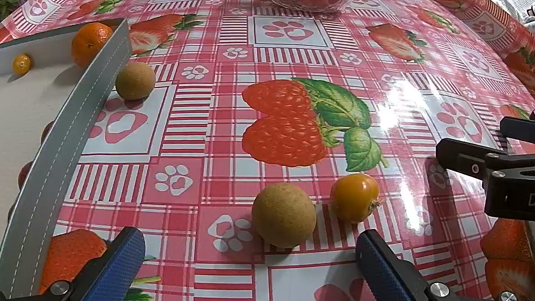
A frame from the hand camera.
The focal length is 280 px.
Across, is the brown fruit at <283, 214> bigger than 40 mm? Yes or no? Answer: no
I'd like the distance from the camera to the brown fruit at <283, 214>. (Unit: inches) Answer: 4.1 in
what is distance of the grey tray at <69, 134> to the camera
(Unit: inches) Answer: 5.1 in
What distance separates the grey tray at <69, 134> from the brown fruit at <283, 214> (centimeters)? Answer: 12.1 cm
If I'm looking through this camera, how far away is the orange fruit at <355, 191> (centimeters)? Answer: 11.3 cm
